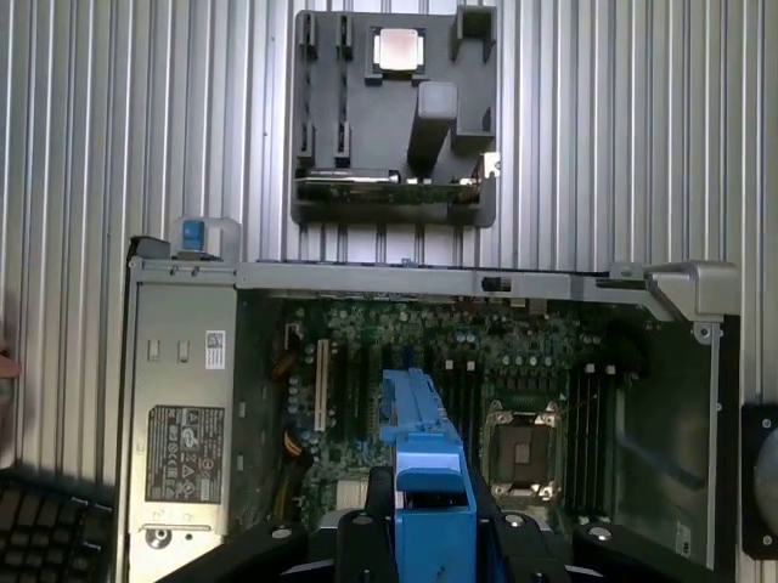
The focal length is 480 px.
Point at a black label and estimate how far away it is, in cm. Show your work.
Pixel: (185, 434)
Endpoints: (183, 502), (186, 408)
Span in pixels = √((186 − 183)² + (502 − 408)²) = 94 px
Actual span ≈ 6.4 cm
Distance = focal length × actual span ÷ span in pixels = 480 × 6.4 ÷ 94 = 32.7 cm
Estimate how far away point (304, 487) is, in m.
0.465
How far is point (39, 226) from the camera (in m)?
0.483
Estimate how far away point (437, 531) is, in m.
0.114
